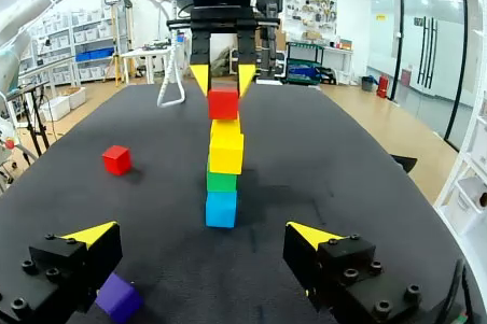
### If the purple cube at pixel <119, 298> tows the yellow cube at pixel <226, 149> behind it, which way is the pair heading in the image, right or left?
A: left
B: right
A: left

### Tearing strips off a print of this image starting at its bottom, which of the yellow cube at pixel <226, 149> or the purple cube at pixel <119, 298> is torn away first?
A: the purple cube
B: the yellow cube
A: the purple cube

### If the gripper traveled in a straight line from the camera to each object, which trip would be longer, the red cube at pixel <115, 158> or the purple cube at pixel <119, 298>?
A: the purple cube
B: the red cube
B: the red cube

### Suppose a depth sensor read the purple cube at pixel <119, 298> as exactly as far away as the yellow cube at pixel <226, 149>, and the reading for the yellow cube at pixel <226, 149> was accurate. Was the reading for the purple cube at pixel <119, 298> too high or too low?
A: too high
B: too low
A: too high

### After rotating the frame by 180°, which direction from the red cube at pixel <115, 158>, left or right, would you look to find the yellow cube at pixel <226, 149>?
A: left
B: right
A: left

